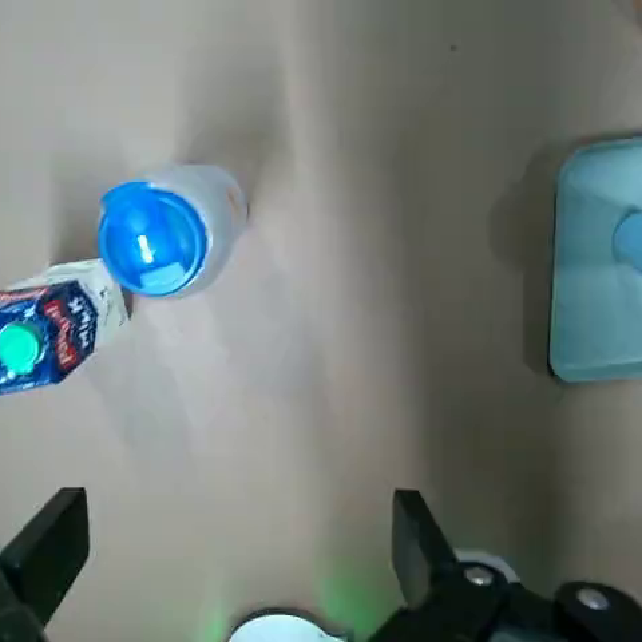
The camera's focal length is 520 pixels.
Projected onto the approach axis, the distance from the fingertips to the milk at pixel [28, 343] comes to 22 centimeters.
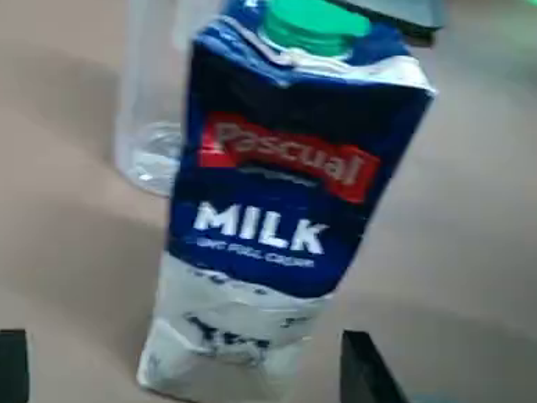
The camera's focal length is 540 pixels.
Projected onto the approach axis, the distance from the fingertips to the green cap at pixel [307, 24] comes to 4 centimeters.
